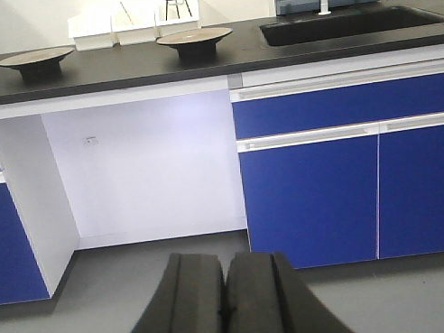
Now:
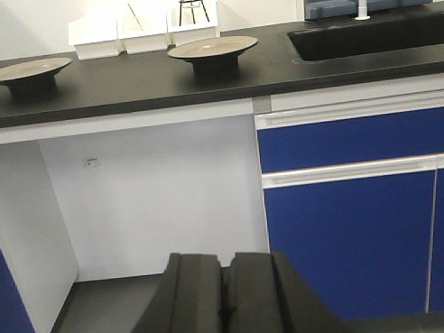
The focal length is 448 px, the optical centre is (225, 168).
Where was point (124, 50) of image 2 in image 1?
[117, 42]
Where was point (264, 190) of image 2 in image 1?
[239, 154]
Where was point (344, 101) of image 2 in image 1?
[301, 77]
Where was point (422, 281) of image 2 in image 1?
[373, 230]
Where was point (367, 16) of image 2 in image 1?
[328, 11]
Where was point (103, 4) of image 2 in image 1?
[98, 2]
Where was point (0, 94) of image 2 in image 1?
[13, 77]
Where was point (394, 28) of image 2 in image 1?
[351, 21]
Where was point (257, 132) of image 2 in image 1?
[232, 104]
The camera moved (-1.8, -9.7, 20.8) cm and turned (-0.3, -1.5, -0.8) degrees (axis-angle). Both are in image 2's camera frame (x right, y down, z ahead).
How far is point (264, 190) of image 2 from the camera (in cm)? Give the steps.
In image 1: (239, 154)
Lens distortion: small
Corrected for the turn = (239, 154) rotated by (0.3, 1.5, 0.8) degrees = (251, 152)
Shift in y = 152 − 190 = -38 px
Pixels from centre = 152 − 168 = -16 px
Depth = (focal length × move down − pixels from centre × move ahead) ÷ shift = (448 × (-9.7) − (-16) × 20.8) ÷ (-38) = (-4345.6 − (-332.8)) ÷ (-38) = -4012.8 ÷ (-38) = 105.6 cm
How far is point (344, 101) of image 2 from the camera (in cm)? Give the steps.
In image 1: (301, 77)
Lens distortion: small
Corrected for the turn = (301, 77) rotated by (0.3, 1.5, 0.8) degrees = (315, 75)
Shift in x = 315 − 344 = -29 px
Pixels from centre = 315 − 225 = 90 px
Depth = (focal length × move right − pixels from centre × move ahead) ÷ shift = (448 × (-1.8) − 90 × 20.8) ÷ (-29) = (-806.4 − 1872) ÷ (-29) = -2678.4 ÷ (-29) = 92.4 cm
